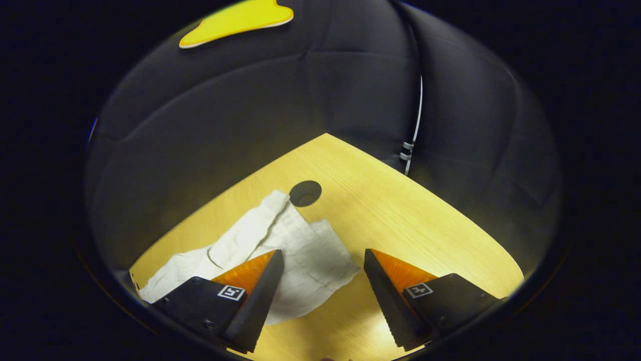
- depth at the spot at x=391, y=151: 18 in
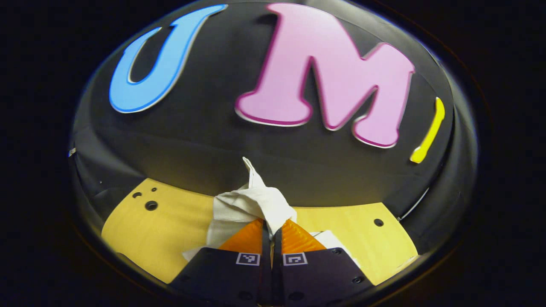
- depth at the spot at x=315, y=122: 8 in
